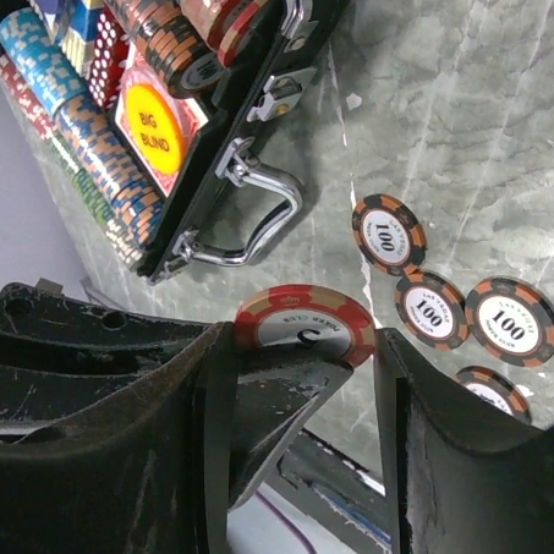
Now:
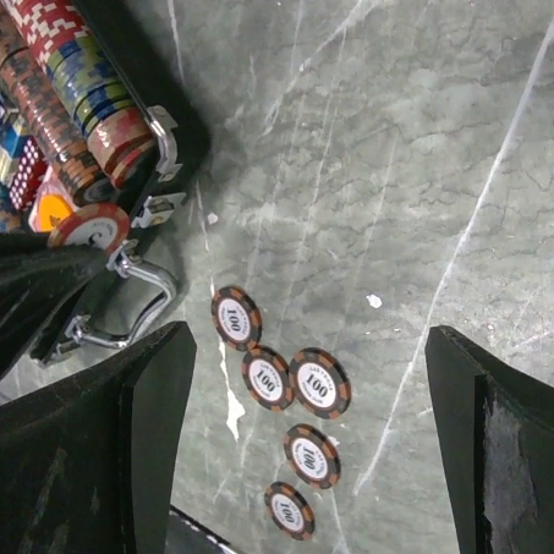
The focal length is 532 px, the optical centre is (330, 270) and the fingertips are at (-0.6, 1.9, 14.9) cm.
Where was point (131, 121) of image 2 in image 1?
out of view
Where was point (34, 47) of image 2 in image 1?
out of view
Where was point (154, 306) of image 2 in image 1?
[275, 218]
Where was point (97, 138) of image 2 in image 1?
out of view
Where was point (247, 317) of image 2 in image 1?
[405, 234]
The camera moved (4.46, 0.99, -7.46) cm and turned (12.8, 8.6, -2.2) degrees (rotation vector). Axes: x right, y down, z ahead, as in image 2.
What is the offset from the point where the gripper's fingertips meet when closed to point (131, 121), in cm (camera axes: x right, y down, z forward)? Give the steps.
In image 1: out of view, so can't triangulate
Depth by eye ≈ 26.4 cm
Right of the camera = (x − centre x) × depth / focal length = (131 − 330) × 26.4 / 532 = -9.9 cm
Down from the camera = (y − centre y) × depth / focal length = (121 − 270) × 26.4 / 532 = -7.4 cm
From the fingertips = (right, down, depth) − fingertips = (-9.9, -7.4, 26.4) − (-0.6, 1.9, 14.9) = (-9.3, -9.3, 11.5) cm
Between the fingers? no
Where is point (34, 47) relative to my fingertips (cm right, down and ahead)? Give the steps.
In image 1: out of view, so can't triangulate
Depth by eye ≈ 27.6 cm
Right of the camera ≈ -15.5 cm
Down from the camera ≈ -11.7 cm
From the fingertips = (right, down, depth) − fingertips = (-15.5, -11.7, 27.6) − (-0.6, 1.9, 14.9) = (-14.9, -13.6, 12.7) cm
Between the fingers? no
